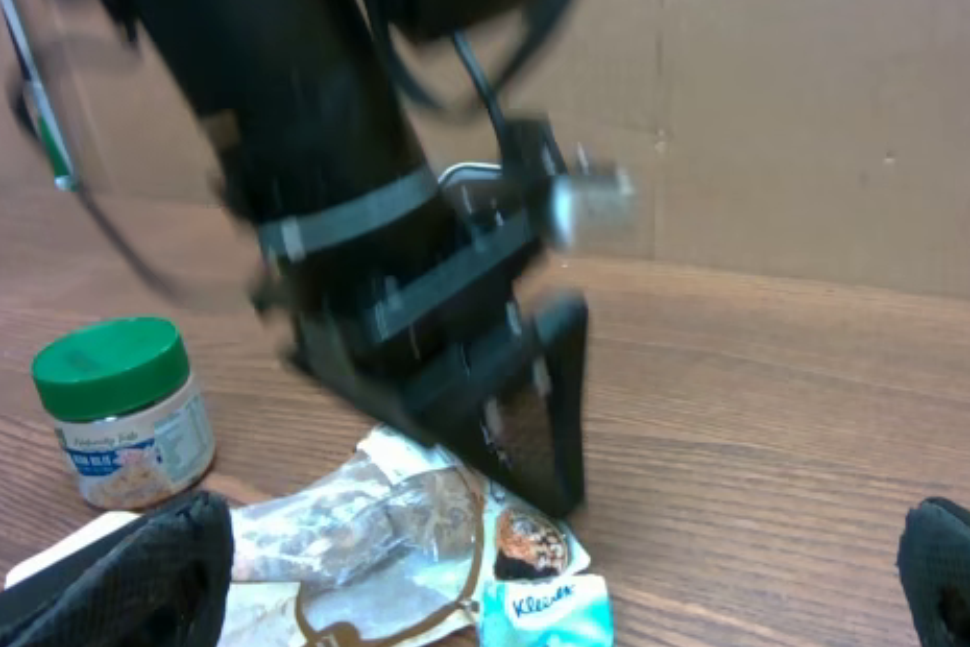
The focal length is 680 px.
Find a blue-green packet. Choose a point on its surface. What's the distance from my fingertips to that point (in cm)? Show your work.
Where the fingertips would meet: pixel (580, 529), depth ≈ 9.5 cm
Blue-green packet: pixel (543, 616), depth ≈ 26.4 cm
Forward = object depth - fingertip depth = 26.4 - 9.5 = 16.9 cm
Right of the fingertips ≈ -1.5 cm
Down from the fingertips ≈ 9.7 cm
Distance = sqrt(forward^2 + right^2 + down^2) = sqrt(16.9^2 + (-1.5)^2 + 9.7^2) = 19.5 cm
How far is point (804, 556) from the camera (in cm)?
32.6
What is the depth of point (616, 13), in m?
0.581
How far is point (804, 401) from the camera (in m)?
0.444
